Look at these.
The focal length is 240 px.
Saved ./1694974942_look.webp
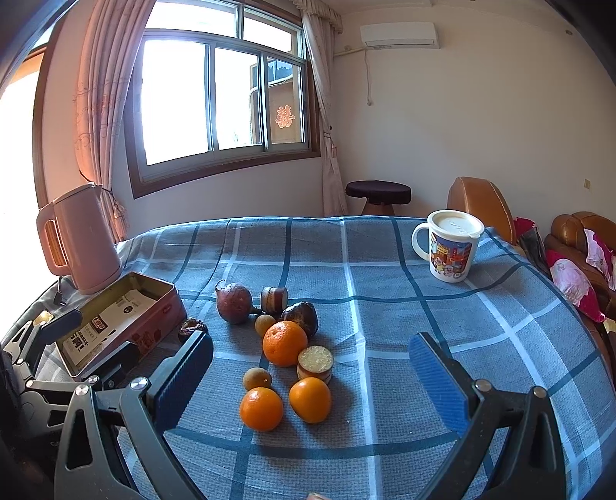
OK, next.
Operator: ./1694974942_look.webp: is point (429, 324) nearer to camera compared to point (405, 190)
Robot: Yes.
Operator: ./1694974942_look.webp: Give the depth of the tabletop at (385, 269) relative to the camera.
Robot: 393 mm.
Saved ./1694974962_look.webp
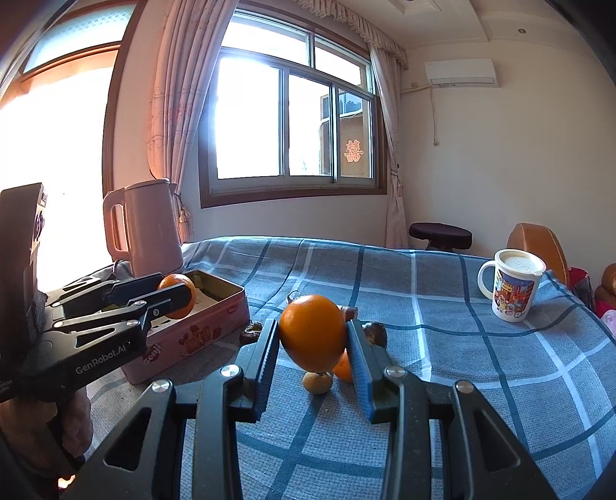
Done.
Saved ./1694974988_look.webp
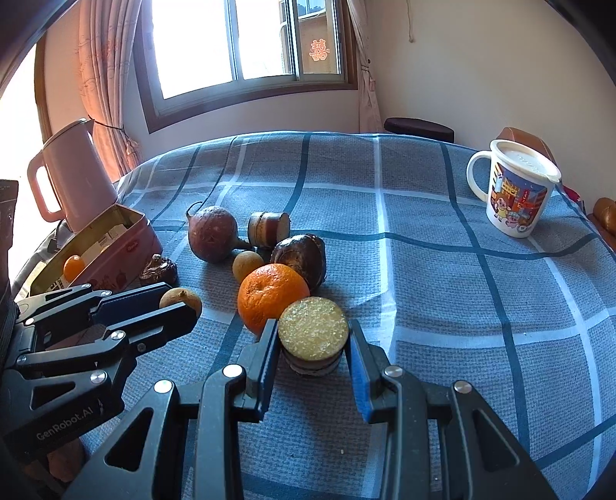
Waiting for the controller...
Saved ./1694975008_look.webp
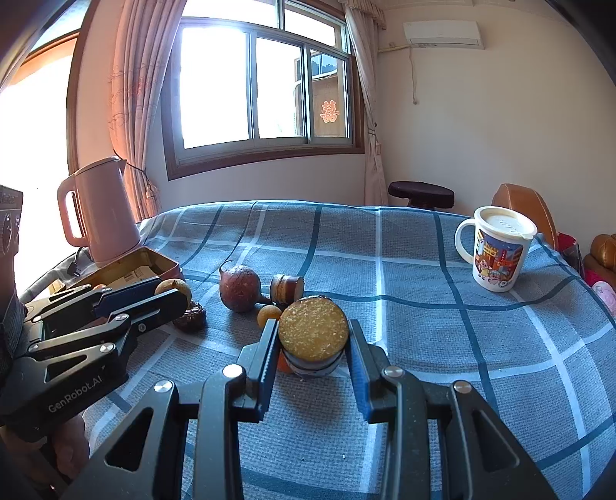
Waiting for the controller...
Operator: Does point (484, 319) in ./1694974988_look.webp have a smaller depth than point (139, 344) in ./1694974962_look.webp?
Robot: No.
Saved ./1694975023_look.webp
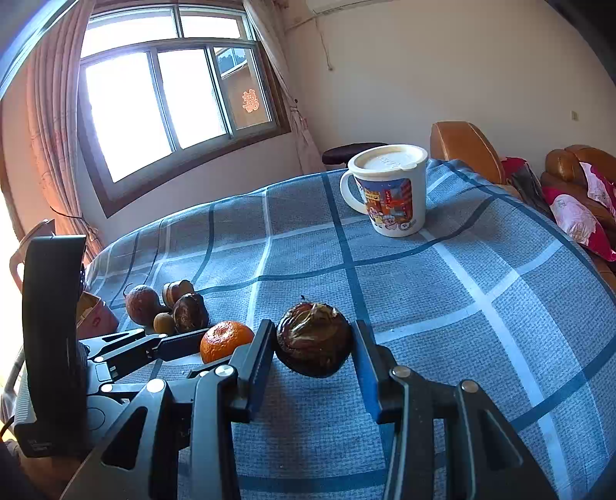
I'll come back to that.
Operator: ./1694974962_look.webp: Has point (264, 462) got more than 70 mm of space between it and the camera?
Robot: Yes.
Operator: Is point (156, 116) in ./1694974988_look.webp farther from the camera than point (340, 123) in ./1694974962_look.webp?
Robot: No.
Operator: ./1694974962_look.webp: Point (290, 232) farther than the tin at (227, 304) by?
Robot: 1337 mm.
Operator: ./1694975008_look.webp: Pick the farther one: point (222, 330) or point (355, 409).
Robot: Point (222, 330).
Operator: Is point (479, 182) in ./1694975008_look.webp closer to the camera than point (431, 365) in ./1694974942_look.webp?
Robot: No.
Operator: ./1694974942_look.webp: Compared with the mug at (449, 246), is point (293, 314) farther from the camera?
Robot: No.
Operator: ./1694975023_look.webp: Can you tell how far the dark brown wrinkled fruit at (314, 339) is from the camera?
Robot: 103 mm.
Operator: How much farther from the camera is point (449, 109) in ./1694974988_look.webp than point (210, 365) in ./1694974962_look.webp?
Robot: 1319 mm.
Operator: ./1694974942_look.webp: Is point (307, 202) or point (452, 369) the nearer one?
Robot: Point (452, 369).
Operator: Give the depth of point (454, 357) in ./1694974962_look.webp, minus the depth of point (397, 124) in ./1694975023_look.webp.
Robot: -1631 mm.
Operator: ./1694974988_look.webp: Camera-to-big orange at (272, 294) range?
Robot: 132 mm.
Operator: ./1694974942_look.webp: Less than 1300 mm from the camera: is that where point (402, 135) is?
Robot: No.
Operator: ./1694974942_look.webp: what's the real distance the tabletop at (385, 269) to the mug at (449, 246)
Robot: 119 mm.
